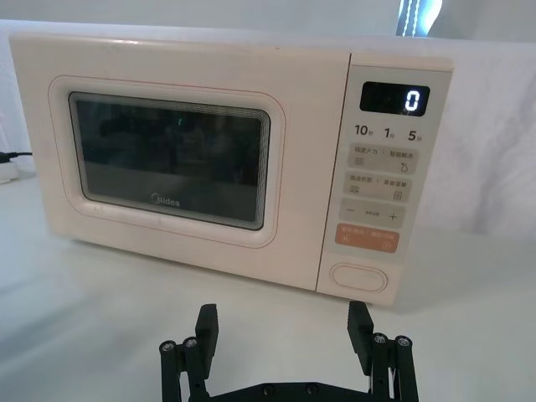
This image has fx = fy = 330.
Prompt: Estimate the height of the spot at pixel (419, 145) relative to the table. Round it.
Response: 0.18m

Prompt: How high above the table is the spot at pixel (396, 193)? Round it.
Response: 0.14m

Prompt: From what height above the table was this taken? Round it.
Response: 0.24m

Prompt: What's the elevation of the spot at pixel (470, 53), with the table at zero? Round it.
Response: 0.28m

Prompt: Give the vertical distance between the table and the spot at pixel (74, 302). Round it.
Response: 0.00m

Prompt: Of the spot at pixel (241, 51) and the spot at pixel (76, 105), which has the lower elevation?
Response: the spot at pixel (76, 105)

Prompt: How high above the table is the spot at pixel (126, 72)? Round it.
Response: 0.22m

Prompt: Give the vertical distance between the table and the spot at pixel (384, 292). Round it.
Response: 0.03m

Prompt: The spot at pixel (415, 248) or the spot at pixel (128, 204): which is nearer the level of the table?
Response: the spot at pixel (415, 248)

